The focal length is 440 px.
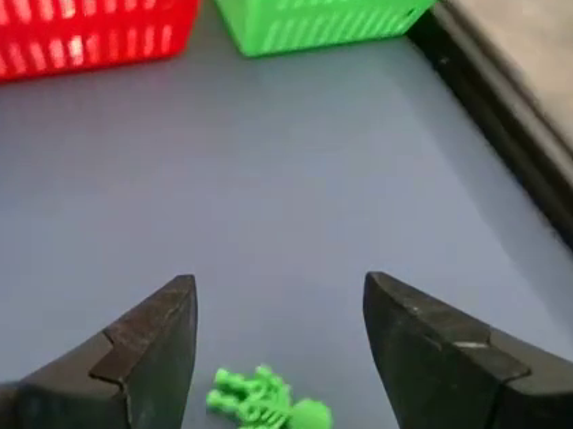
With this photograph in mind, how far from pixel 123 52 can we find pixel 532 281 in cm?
18.0

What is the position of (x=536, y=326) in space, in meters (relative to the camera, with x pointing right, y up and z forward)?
(0.088, -0.040, 0.167)

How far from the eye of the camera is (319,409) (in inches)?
4.89

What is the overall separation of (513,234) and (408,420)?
0.403ft

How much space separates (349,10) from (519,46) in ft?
0.339

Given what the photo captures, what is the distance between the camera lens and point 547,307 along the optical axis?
0.172 m

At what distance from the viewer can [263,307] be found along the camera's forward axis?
5.72 inches

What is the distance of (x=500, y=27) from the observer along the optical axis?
0.244 metres

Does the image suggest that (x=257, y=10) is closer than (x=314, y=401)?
No

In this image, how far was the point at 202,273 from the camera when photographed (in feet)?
0.479

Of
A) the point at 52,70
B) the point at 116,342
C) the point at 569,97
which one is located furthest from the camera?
the point at 569,97

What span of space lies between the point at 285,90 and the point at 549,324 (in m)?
0.135

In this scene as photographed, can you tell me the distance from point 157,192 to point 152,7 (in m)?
0.066

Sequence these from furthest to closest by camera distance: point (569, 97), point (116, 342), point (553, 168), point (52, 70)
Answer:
point (569, 97) → point (553, 168) → point (52, 70) → point (116, 342)

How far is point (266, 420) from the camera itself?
121mm

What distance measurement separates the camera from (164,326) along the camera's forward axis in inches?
2.92

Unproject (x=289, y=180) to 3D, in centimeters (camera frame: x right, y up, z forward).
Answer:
(0.1, 1.3, 17.4)

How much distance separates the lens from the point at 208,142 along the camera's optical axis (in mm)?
173

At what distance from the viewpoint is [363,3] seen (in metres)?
0.191

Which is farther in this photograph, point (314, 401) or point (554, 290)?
point (554, 290)

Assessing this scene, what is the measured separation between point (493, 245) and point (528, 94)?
71 millimetres

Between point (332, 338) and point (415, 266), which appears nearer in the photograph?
point (332, 338)

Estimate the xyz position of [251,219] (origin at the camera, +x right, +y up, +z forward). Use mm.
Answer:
(-13, -2, 161)
